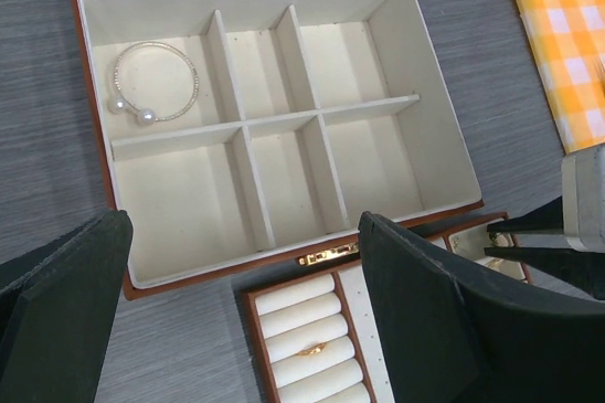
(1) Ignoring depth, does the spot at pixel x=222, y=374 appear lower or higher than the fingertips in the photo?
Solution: Lower.
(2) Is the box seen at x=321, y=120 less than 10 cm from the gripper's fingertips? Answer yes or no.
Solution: No.
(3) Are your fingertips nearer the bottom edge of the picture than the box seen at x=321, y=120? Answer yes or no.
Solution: Yes.
